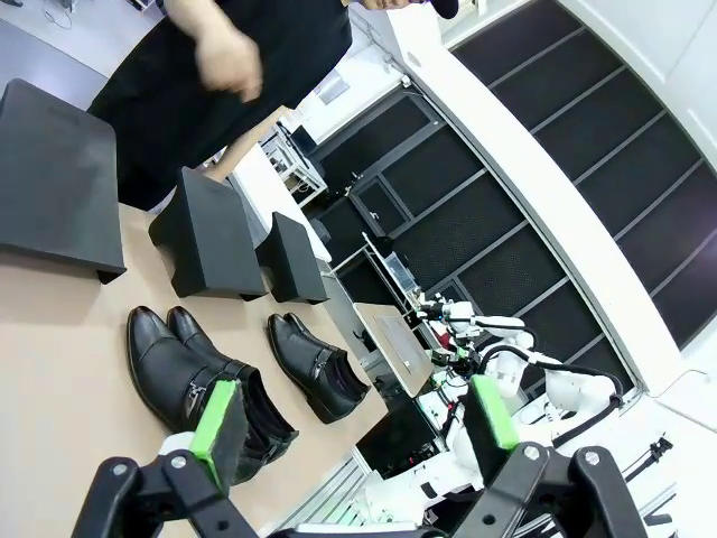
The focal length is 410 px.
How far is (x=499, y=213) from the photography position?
4603 millimetres

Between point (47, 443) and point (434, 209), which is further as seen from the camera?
point (434, 209)

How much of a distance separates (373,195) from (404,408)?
3603mm

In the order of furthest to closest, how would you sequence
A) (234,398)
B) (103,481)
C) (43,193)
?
(43,193), (234,398), (103,481)

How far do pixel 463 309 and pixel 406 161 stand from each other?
341.5cm

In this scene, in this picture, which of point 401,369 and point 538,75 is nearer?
point 401,369

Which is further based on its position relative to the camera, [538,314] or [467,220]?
[467,220]

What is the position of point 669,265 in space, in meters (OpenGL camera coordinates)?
(3.503, 0.114, -3.623)

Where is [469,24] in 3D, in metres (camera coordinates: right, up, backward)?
(1.607, 3.597, -4.904)

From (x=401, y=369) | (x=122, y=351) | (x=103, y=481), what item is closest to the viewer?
(x=103, y=481)

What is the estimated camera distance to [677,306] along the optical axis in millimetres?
3524

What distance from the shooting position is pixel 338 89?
5.575 meters

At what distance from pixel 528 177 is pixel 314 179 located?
241.7 centimetres

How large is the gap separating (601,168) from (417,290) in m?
2.651

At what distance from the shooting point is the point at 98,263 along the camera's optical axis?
1.415 feet

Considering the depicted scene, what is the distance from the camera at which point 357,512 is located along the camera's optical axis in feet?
3.011

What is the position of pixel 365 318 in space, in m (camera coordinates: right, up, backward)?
(0.042, -0.230, -2.136)

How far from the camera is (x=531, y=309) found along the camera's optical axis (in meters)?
4.302

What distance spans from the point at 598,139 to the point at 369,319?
12.820ft

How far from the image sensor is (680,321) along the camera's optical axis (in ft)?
11.427

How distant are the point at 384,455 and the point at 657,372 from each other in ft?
10.865

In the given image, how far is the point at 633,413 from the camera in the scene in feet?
11.150

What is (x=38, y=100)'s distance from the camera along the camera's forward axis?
0.382 meters
